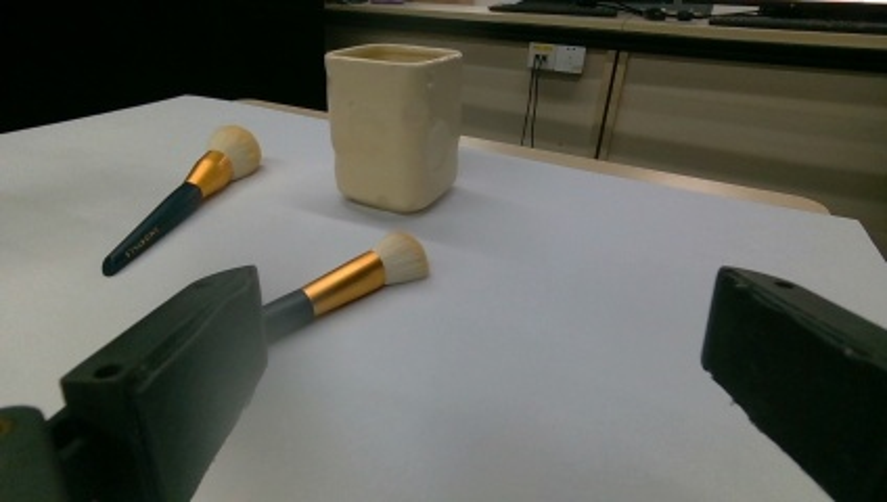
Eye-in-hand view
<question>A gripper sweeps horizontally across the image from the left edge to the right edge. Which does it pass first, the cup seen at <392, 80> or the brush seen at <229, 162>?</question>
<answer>the brush</answer>
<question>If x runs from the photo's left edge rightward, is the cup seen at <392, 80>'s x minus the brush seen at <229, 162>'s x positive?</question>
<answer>yes</answer>
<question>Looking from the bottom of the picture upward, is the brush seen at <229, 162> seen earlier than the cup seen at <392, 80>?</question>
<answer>yes</answer>
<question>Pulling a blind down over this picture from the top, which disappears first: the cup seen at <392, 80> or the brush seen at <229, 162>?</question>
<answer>the cup</answer>
